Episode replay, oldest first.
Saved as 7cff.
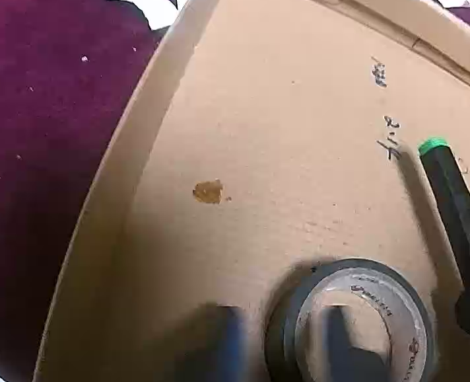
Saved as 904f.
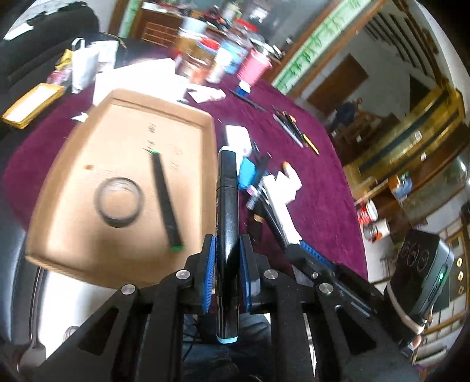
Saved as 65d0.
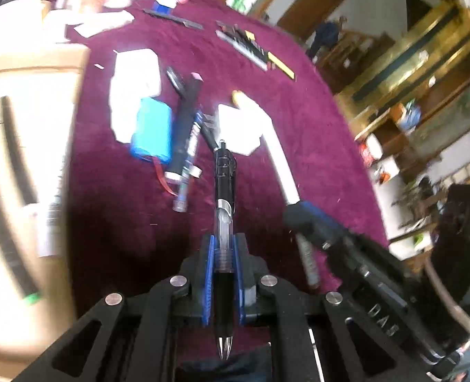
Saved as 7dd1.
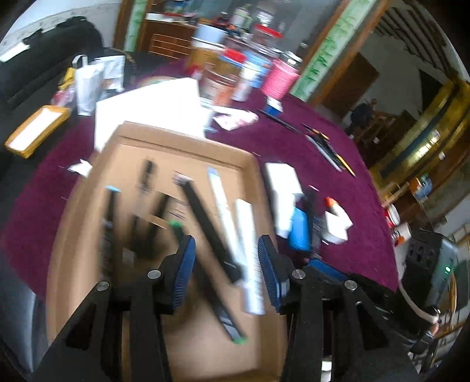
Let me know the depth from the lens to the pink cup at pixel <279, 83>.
49.7 cm
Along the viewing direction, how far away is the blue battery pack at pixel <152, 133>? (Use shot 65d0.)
17.8 cm
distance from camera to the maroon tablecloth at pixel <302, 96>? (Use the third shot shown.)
43.2 cm
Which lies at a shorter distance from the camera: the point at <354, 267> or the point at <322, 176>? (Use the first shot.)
The point at <354, 267>
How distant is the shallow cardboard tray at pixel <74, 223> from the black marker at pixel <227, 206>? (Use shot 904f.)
17.8 cm
